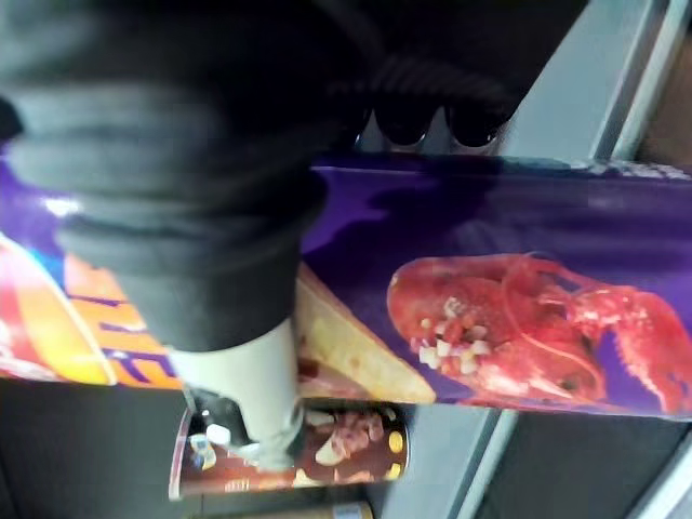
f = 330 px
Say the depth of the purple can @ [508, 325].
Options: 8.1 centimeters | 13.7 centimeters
8.1 centimeters

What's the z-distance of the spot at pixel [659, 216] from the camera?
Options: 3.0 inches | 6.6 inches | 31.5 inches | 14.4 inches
3.0 inches

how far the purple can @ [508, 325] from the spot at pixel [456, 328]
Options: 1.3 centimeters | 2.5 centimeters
1.3 centimeters

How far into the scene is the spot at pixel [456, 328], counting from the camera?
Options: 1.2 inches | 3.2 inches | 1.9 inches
3.2 inches

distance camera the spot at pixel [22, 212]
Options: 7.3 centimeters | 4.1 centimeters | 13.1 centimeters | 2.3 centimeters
7.3 centimeters

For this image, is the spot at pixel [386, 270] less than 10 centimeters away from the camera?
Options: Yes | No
Yes

